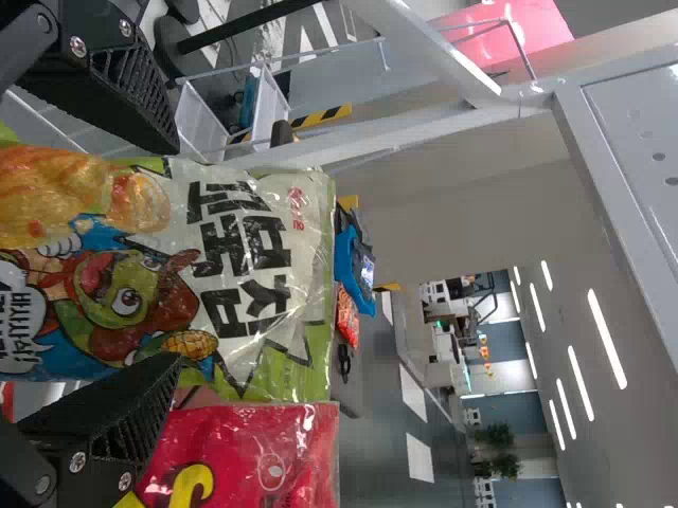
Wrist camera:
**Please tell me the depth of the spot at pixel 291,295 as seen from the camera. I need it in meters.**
0.24 m, roughly.

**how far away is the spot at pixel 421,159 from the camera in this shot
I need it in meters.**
Close to 1.79 m.

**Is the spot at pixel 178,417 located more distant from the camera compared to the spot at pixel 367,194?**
No.

